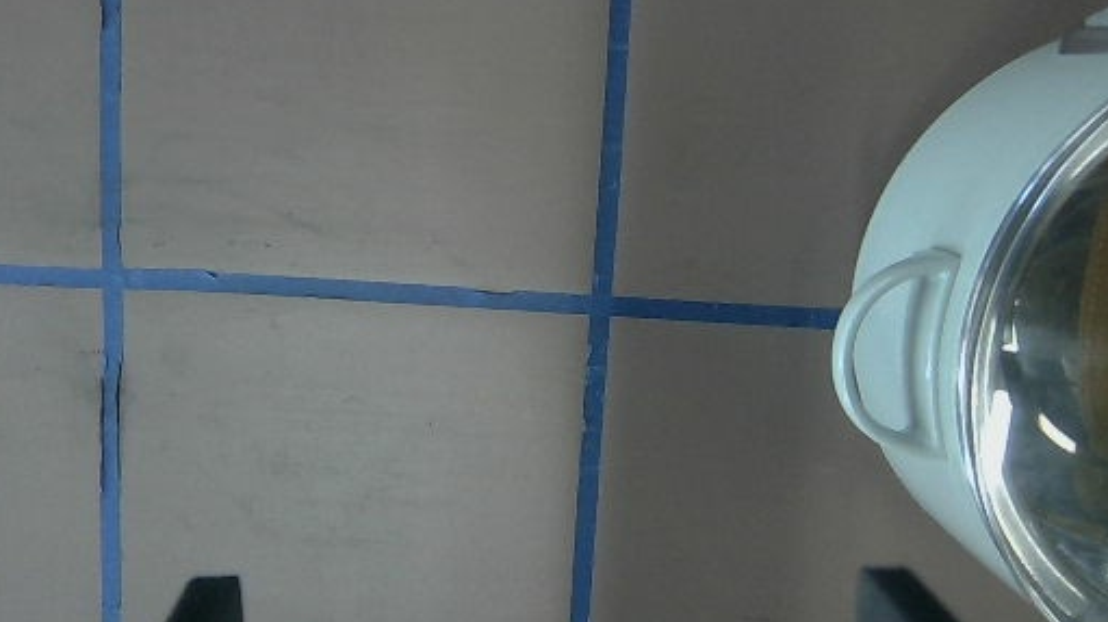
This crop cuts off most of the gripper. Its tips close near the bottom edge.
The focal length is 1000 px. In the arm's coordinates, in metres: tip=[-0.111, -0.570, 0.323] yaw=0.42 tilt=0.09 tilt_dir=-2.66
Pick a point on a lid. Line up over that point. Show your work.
Lid: at (1057, 363)
Going straight down, the gripper lands at: (548, 281)
Error right in the picture ≈ 0.218 m
Error up in the picture ≈ -0.031 m
Picture right, in the arm's axes = (cos(yaw), sin(yaw)) = (cos(0.42), sin(0.42)) = (0.913, 0.408)
Picture up, in the arm's axes = (-sin(yaw), cos(yaw)) = (-0.408, 0.913)
Move = error right * picture right + error up * picture up = 0.218 * (0.913, 0.408) + (-0.031) * (-0.408, 0.913) = (0.212, 0.061) m
Target = tip + move = (-0.111, -0.570) + (0.212, 0.061) = (0.101, -0.509) m
Distance to move = sqrt(0.212^2 + 0.061^2) = 0.221 m
Lined up already (within 0.02 m)? 0.221 >= 0.02, so no
